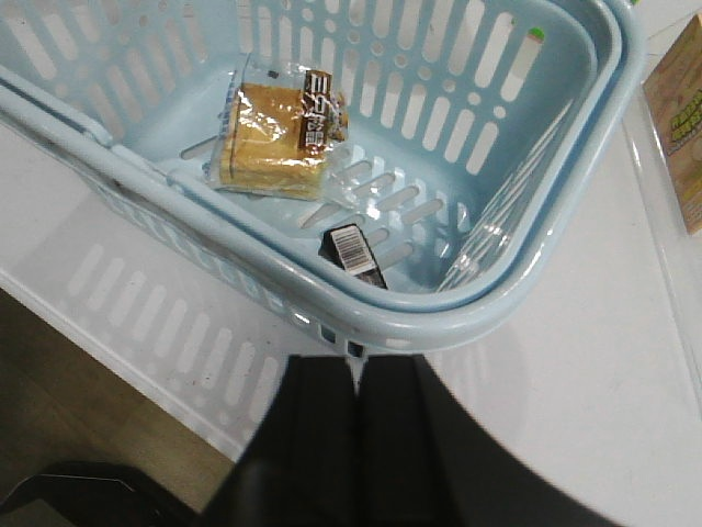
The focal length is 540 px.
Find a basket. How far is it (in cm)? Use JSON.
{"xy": [499, 305], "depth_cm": 19.6}
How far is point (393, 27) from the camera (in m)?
0.355
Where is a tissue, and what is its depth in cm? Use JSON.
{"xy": [353, 253], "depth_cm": 34.1}
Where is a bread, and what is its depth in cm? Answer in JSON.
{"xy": [281, 126], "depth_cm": 39.3}
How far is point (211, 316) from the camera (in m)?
0.382
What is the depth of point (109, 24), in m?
0.352
